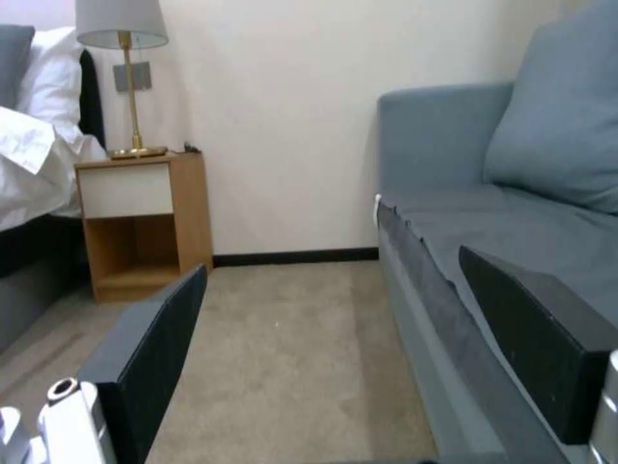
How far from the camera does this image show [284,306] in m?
1.207

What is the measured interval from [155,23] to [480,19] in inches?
52.83

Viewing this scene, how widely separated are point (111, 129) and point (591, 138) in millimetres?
1819

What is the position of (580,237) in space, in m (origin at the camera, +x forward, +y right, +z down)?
(0.572, 0.488, 0.011)

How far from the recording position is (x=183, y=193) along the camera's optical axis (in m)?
1.318

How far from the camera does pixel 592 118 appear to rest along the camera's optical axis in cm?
76.0

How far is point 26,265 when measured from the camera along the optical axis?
110.2 centimetres

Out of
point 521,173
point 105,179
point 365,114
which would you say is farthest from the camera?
point 365,114

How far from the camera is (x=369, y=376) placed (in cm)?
84.2

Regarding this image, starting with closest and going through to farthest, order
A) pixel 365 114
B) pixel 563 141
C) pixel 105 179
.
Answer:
1. pixel 563 141
2. pixel 105 179
3. pixel 365 114

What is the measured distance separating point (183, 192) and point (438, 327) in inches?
44.60

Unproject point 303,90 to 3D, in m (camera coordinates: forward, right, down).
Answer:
(1.455, -0.030, -0.475)

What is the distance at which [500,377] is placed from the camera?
30.3cm

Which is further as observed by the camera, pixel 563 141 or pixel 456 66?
pixel 456 66

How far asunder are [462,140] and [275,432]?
1073 millimetres

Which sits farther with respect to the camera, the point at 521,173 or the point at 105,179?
the point at 105,179

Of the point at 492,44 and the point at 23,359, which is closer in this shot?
the point at 23,359

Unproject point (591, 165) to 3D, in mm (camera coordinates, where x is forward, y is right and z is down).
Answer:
(733, 651, -111)

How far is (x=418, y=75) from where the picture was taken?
1.409 metres

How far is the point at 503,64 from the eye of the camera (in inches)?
54.27

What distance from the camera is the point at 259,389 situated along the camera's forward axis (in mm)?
823

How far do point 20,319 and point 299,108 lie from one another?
4.053 ft

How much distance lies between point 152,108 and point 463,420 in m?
1.599
